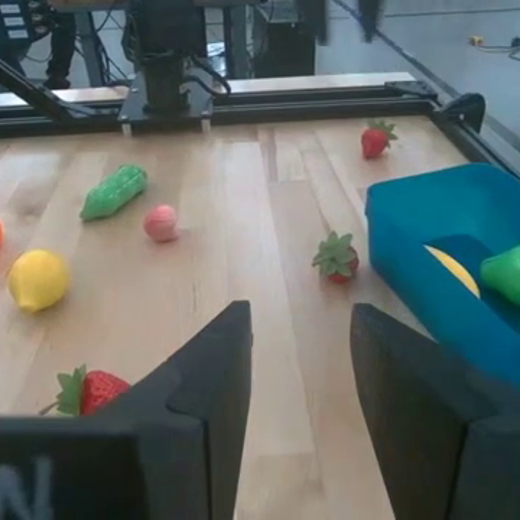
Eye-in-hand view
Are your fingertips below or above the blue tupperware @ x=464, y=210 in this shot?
Below
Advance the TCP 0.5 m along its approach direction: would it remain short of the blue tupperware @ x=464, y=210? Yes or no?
No
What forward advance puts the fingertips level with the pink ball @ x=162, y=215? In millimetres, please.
~321 mm
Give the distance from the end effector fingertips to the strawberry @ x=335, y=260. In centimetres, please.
~27.8 cm
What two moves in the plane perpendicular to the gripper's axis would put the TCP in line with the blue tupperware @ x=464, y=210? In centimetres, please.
Right by 17.7 cm, down by 5.2 cm
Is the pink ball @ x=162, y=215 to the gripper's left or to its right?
Left
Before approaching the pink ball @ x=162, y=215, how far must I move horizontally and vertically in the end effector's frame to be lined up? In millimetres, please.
Left by 97 mm, down by 60 mm
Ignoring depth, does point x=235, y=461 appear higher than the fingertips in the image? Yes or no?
No
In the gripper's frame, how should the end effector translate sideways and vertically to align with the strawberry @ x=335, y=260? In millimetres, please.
Right by 54 mm, down by 80 mm
